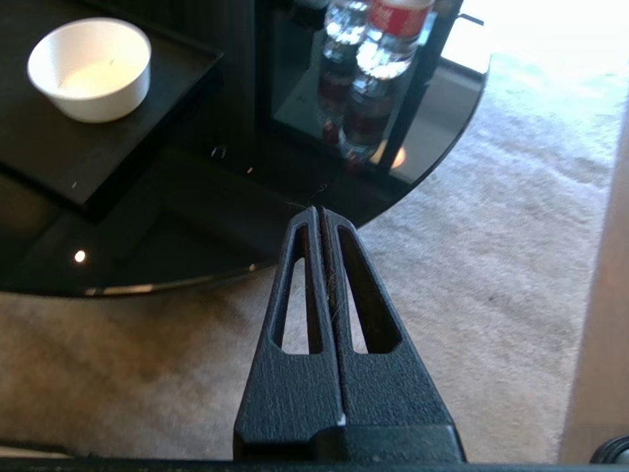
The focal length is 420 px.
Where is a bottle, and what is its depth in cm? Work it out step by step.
Pixel: (391, 38)
Opposite edges: (367, 28), (417, 42)
Size in pixels = √((417 − 367)² + (42 − 28)²) = 52 px
Real size ≈ 5.7 cm
Depth = focal length × real size / size in pixels = 420 × 5.7 / 52 = 46.0 cm
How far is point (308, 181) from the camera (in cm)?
43.4
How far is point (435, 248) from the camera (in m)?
0.911
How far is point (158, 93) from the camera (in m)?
0.476
